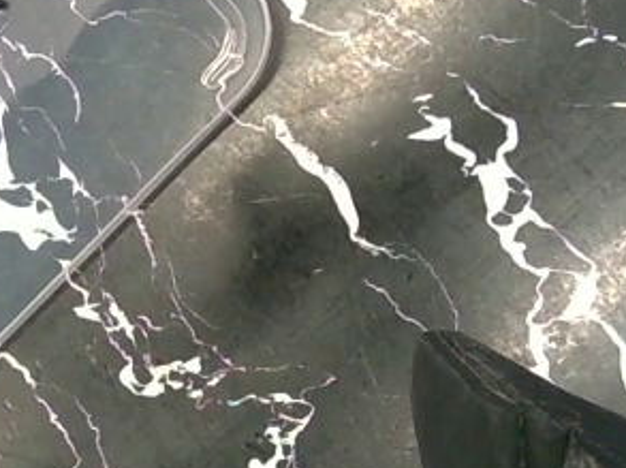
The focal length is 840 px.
Q: Tell me how far into the scene the spot at pixel [473, 259] sits, measured from the camera. (Unit: centimetres) Digits only.
A: 28.3
Q: What's the depth to the spot at pixel [383, 50] (centimetres)? Digits only.
A: 27.5
Q: camera to the spot at pixel [82, 372] distance pls
(Unit: centimetres) Digits only.
A: 30.2
Q: does the camera sit more than 20 centimetres from the spot at pixel [612, 383]
A: yes
Q: From the camera, how far is the spot at pixel [327, 466] (centimetres)? Digits only.
A: 29.8
Q: How distant is the spot at pixel [612, 383] from the spot at pixel [383, 50] (centimetres)? Digits only.
A: 13.1
Q: Could you tell me how far apart the spot at pixel [364, 411] and the spot at pixel [327, 466] really are (centimetres)? Digits only.
A: 2.5
Q: Estimate depth: the spot at pixel [364, 411]. (Unit: centimetres) Digits only.
A: 29.4
